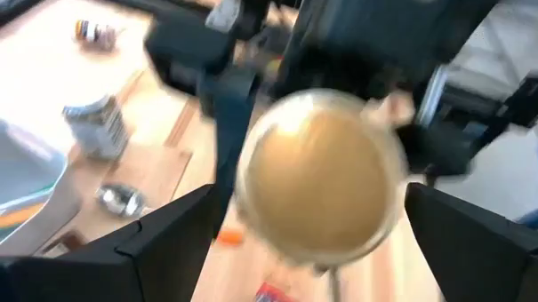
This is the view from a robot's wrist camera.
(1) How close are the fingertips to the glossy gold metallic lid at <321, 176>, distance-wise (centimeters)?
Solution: 1.2 centimeters.
